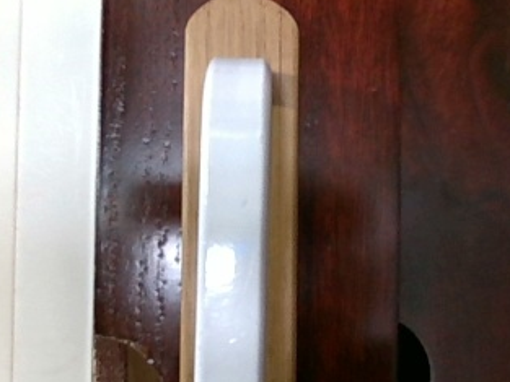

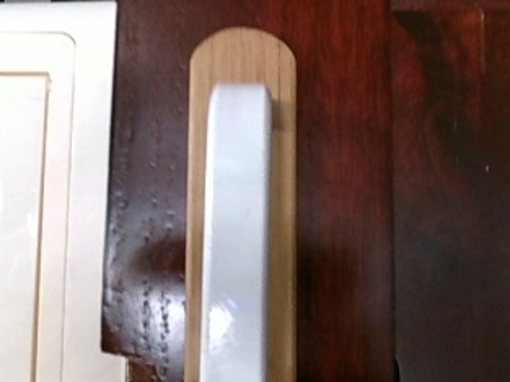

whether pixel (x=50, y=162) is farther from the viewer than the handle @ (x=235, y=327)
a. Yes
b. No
a. Yes
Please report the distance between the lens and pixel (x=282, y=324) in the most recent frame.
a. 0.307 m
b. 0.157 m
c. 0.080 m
b. 0.157 m
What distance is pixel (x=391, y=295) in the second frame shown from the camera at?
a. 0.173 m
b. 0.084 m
a. 0.173 m
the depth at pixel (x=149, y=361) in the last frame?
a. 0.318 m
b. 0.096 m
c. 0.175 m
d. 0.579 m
c. 0.175 m
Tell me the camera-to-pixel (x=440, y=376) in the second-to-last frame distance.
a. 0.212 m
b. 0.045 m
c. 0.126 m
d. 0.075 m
a. 0.212 m
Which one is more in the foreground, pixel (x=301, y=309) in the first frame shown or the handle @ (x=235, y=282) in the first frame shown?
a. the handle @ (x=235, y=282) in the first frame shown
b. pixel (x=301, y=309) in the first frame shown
a. the handle @ (x=235, y=282) in the first frame shown
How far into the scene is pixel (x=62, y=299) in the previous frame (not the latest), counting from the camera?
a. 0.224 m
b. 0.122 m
a. 0.224 m
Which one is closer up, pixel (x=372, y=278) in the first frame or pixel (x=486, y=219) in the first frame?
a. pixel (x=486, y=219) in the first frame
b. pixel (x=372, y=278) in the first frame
b. pixel (x=372, y=278) in the first frame
